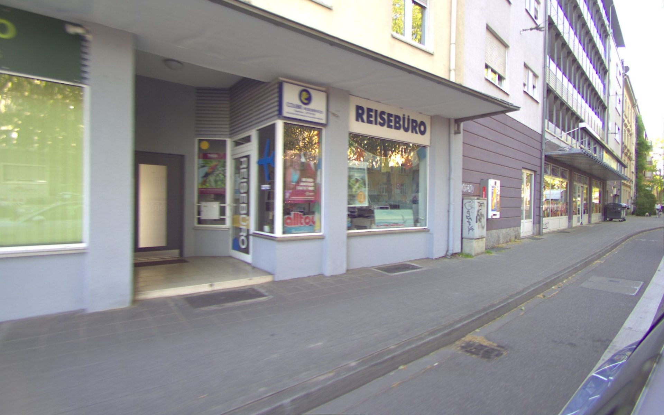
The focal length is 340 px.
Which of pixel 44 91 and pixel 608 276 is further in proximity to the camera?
pixel 608 276

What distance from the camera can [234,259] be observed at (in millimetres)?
6773

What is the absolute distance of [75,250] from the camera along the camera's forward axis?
12.8 ft

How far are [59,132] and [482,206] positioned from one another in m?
8.45

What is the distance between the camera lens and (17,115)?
4.04 metres

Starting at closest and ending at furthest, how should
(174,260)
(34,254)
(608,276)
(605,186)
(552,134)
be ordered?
(34,254) → (174,260) → (608,276) → (552,134) → (605,186)

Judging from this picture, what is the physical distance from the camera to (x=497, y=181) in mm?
9260

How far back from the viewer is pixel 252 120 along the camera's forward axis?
6.26 meters

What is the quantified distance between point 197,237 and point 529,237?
36.4ft

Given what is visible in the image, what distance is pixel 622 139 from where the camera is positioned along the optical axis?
3392 cm

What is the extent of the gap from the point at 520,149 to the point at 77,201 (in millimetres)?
12318

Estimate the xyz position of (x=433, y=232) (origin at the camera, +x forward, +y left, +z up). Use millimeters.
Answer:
(7747, -2389, -621)

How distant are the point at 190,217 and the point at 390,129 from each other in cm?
445

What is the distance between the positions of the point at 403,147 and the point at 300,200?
4.37m

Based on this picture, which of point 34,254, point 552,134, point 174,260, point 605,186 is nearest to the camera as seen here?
point 34,254

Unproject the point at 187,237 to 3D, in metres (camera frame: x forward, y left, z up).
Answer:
(7.11, 2.89, -0.66)

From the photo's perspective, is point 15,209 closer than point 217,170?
Yes

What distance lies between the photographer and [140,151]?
6645 millimetres

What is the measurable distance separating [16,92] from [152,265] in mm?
3491

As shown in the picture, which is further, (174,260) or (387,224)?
(387,224)

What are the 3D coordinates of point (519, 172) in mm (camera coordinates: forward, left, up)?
(11515, -6426, 1011)

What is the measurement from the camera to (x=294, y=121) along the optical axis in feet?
18.5

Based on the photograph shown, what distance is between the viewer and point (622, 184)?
3385cm
